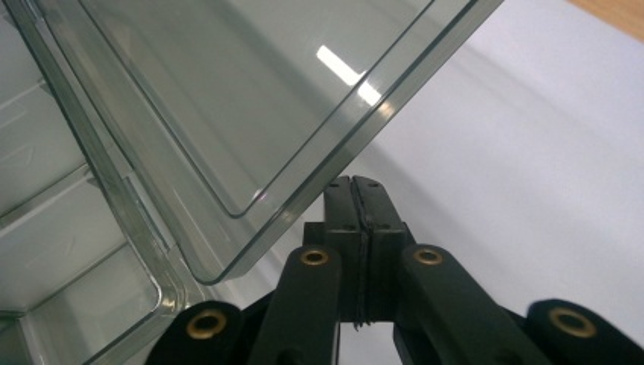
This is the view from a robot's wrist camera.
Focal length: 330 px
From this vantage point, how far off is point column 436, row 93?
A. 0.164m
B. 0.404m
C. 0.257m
A.
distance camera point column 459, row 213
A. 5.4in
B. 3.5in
A.
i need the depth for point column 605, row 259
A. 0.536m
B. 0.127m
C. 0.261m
B.
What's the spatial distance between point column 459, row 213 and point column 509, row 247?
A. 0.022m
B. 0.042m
A.
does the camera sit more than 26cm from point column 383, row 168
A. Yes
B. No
B.
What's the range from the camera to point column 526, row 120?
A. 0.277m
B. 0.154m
B.
